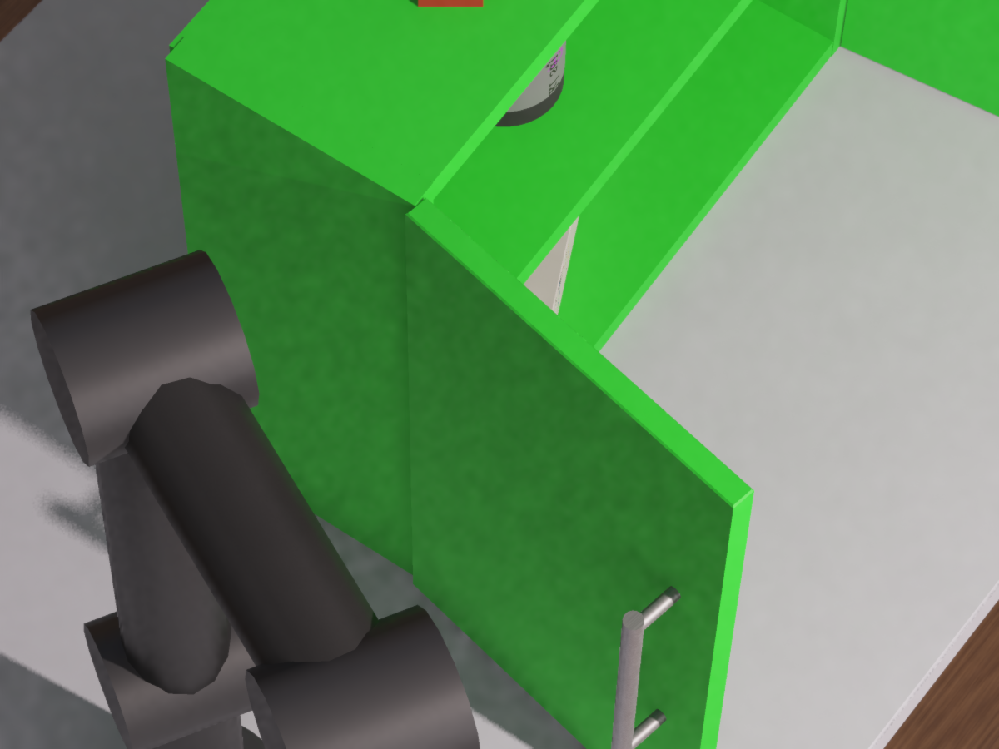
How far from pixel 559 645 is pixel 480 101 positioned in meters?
0.34

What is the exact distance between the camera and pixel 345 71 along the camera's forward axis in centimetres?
185.0

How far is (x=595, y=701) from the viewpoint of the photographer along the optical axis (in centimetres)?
204.3

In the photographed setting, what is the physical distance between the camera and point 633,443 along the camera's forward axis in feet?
5.81

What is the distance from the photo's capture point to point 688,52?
209.4 centimetres

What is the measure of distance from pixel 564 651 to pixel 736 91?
450 mm

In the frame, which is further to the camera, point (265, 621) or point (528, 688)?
point (528, 688)

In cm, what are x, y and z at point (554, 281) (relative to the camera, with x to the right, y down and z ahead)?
(3.3, -5.5, 220.0)

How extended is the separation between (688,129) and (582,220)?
95 millimetres

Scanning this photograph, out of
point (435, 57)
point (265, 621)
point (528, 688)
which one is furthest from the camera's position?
point (528, 688)

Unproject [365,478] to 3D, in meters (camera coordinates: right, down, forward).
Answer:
(-0.076, 0.059, 2.097)

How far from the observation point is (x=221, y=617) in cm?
183.0

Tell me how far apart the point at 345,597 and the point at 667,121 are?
0.80 meters

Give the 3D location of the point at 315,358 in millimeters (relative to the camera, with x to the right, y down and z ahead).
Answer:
(-100, -9, 2015)

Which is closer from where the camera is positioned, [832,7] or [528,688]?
[528,688]

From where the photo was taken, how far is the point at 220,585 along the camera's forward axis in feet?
5.14

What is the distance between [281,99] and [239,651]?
0.924ft

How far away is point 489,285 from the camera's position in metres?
1.79

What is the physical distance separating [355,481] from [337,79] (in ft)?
1.09

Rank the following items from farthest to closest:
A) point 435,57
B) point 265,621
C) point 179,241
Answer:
point 179,241, point 435,57, point 265,621

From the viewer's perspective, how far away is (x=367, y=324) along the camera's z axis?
1.94m

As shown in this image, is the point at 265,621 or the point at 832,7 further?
the point at 832,7

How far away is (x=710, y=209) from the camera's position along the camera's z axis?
2290 millimetres
